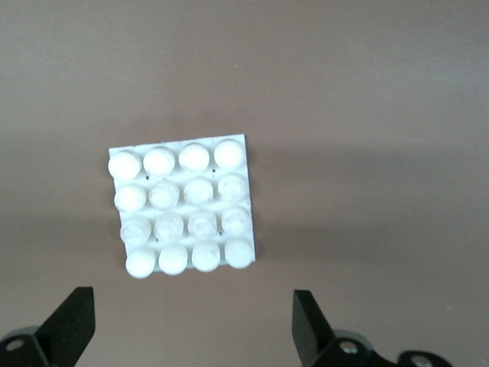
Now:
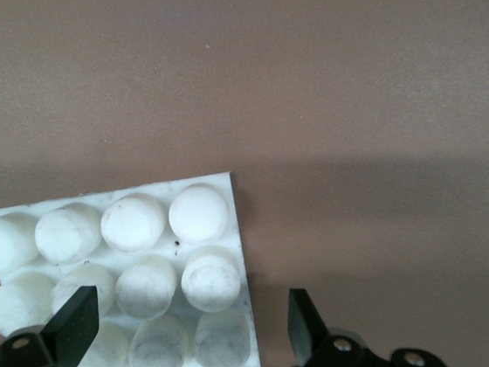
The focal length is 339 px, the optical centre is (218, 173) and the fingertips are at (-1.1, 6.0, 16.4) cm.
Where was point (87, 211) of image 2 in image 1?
[170, 150]
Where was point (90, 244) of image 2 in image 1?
[171, 167]
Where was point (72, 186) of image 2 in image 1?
[158, 137]
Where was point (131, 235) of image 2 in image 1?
[195, 162]
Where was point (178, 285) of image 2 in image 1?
[215, 191]
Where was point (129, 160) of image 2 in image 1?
[191, 124]
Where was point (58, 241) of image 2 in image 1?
[157, 164]
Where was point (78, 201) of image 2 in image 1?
[162, 145]
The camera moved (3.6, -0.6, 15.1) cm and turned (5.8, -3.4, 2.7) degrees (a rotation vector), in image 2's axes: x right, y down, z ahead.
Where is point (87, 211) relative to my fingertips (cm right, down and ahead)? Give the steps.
Match in image 1: (170, 150)
Lens distortion: small
With the camera's turn undone = (170, 150) rotated by (-5.8, 3.4, -2.7) degrees = (190, 186)
Disparity in x = 190 - 87 = 103 px
Pixels from centre = 190 - 218 = -28 px
Depth = (focal length * move right - pixels from centre * move ahead) / disparity = (339 * 3.6 - (-28) * 15.1) / 103 = (1220.4 - (-422.8)) / 103 = 1643.2 / 103 = 16.0 cm
Right of the camera = (x - centre x) * depth / focal length = (87 - 218) * 16.0 / 339 = -6.2 cm
Down from the camera = (y - centre y) * depth / focal length = (211 - 173) * 16.0 / 339 = 1.8 cm
From the fingertips = (right, down, depth) - fingertips = (-6.2, 1.8, 16.0) - (-1.1, 6.0, 16.4) = (-5.1, -4.2, -0.4) cm
Between the fingers? no
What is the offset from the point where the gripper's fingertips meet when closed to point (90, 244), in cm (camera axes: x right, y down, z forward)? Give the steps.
Match in image 1: (171, 167)
Lens distortion: small
With the camera's turn undone = (171, 167) rotated by (-5.8, 3.4, -2.7) degrees = (192, 203)
Disparity in x = 192 - 90 = 102 px
Pixels from centre = 192 - 218 = -26 px
Depth = (focal length * move right - pixels from centre * move ahead) / disparity = (339 * 3.6 - (-26) * 15.1) / 102 = (1220.4 - (-392.6)) / 102 = 1613 / 102 = 15.8 cm
Right of the camera = (x - centre x) * depth / focal length = (90 - 218) * 15.8 / 339 = -6.0 cm
Down from the camera = (y - centre y) * depth / focal length = (244 - 173) * 15.8 / 339 = 3.3 cm
From the fingertips = (right, down, depth) - fingertips = (-6.0, 3.3, 15.8) - (-1.1, 6.0, 16.4) = (-4.9, -2.7, -0.6) cm
Between the fingers? no
